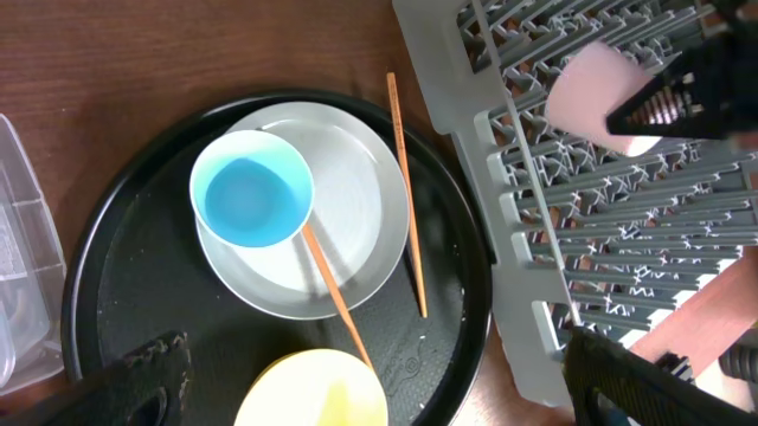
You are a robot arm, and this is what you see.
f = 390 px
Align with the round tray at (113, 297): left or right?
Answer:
left
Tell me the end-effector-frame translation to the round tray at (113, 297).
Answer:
19.6 cm to the left; 10.7 cm down; 15.3 cm forward
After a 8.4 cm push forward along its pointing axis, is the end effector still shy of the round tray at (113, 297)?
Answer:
yes
